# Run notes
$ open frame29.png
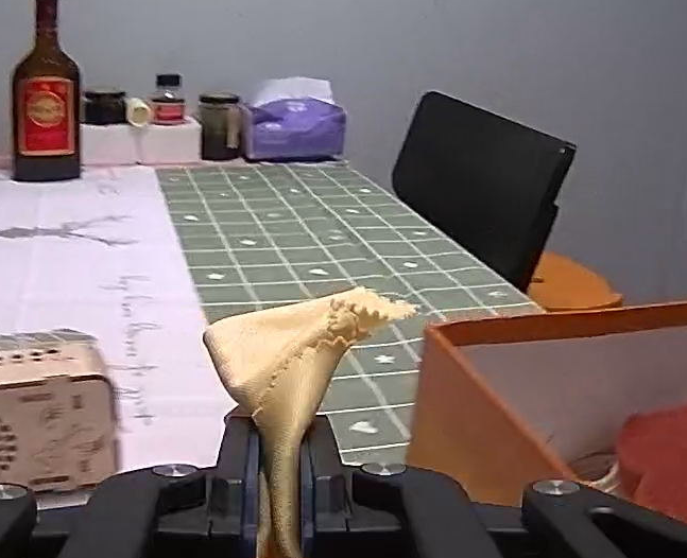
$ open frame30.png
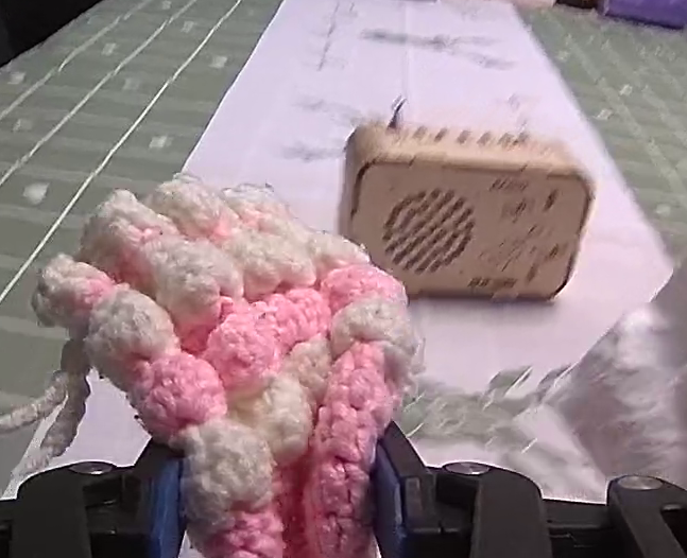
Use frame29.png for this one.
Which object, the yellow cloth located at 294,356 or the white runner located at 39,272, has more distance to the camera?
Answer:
That would be the white runner.
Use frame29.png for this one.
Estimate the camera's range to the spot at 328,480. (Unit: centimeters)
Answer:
Somewhere near 11.7cm.
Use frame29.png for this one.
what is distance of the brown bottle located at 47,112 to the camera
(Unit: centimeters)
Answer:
It's 98.1cm away.
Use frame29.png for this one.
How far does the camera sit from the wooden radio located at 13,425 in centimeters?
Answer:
About 37.6cm.
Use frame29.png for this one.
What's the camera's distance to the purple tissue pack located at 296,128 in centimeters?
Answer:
About 117.2cm from the camera.
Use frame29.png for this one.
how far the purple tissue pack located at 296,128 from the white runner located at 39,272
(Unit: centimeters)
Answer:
I get 56.1cm.
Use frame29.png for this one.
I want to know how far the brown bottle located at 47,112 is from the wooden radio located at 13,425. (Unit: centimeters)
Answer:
~70.9cm
